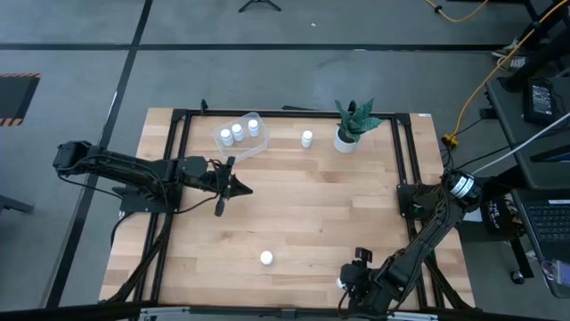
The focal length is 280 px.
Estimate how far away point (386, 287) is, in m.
0.687
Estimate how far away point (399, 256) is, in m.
0.667
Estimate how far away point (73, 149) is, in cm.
74.4
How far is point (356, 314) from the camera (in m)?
0.763
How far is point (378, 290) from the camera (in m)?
0.696
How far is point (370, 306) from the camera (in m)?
0.670
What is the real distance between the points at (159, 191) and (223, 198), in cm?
22.9
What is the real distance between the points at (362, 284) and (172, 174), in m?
0.608
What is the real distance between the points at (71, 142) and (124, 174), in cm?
15.6
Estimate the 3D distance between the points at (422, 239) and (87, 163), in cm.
83.8
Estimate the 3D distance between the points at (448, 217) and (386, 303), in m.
0.254
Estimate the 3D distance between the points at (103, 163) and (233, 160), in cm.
34.1
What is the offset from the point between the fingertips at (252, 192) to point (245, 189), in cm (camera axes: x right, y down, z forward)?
-2.1, -0.9, -0.5
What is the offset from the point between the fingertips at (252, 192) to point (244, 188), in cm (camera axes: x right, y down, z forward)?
-2.4, -1.2, -1.0
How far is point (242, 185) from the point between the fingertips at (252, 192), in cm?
3.8
